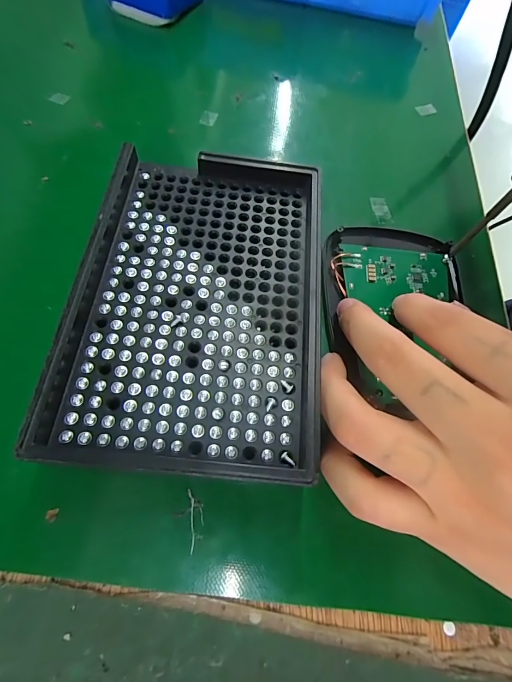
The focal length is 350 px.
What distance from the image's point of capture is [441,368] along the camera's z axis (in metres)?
0.107

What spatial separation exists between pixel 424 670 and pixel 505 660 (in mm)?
28

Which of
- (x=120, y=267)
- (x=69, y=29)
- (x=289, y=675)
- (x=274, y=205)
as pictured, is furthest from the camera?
(x=69, y=29)

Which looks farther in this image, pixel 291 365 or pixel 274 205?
pixel 274 205

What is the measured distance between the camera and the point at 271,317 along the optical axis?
138 mm

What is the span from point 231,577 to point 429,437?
0.253 ft

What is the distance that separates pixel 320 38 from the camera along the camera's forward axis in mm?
277

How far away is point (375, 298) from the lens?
0.157 metres

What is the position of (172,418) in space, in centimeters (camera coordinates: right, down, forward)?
(-2.8, 2.6, 11.9)

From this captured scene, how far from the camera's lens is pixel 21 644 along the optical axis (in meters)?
0.102

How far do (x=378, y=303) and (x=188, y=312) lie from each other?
83mm

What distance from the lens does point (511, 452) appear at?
0.297 ft

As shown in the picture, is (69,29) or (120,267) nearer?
(120,267)

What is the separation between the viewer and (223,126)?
12.25 inches

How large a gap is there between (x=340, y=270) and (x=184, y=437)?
0.329 feet

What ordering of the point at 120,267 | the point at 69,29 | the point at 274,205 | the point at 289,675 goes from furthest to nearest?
1. the point at 69,29
2. the point at 274,205
3. the point at 120,267
4. the point at 289,675

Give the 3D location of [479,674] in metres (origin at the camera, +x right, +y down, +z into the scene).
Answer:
(0.069, 0.103, 0.108)

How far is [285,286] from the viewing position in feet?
0.475

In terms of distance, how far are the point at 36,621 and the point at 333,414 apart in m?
0.108

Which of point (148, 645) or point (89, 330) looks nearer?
point (148, 645)

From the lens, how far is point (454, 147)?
0.234 meters

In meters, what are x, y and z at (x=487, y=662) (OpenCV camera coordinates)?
(0.073, 0.101, 0.110)
